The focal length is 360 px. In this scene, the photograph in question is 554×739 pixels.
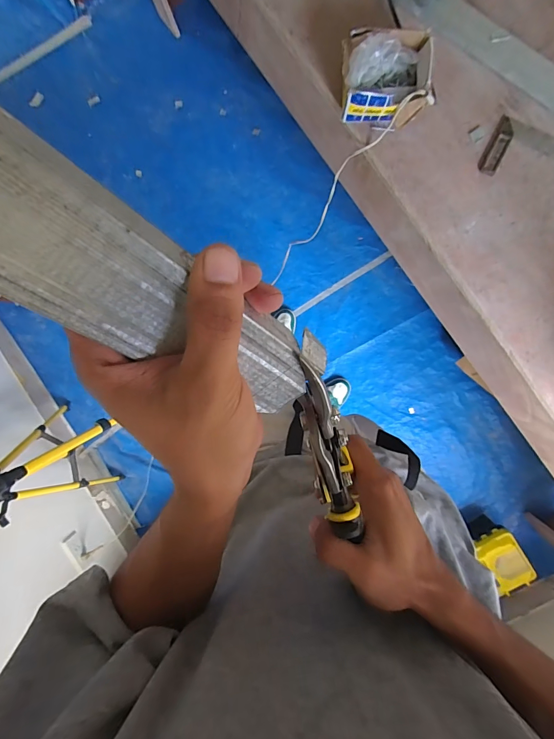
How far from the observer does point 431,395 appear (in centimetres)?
144.2

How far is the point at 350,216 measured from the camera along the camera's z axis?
1.323m

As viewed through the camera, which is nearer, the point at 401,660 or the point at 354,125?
the point at 401,660

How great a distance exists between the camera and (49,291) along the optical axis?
5.08 inches

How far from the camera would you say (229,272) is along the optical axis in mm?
136

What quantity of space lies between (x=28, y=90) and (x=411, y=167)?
1533mm

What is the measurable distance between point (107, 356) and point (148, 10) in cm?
185.4

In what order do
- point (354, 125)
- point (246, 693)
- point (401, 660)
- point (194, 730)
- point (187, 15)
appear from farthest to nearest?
point (187, 15) → point (354, 125) → point (401, 660) → point (246, 693) → point (194, 730)

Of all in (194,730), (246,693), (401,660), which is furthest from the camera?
(401,660)

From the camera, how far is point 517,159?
0.687 m

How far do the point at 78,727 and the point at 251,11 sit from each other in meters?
1.116

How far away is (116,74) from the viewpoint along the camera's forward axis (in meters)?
1.406

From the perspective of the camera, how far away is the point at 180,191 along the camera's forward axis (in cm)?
141.5

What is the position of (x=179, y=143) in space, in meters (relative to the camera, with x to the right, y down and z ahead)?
(-0.379, -0.881, 1.421)

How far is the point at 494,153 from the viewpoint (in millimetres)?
684

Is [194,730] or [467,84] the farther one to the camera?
[467,84]

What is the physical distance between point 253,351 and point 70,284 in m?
0.079

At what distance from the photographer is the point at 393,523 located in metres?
0.264

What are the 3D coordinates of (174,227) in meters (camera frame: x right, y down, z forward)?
(-0.391, -0.540, 1.388)

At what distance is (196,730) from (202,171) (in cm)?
159.3

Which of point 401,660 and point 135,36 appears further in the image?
point 135,36

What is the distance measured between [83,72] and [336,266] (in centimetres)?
122.3

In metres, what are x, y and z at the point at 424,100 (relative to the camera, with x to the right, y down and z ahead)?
(0.250, -0.457, 0.618)
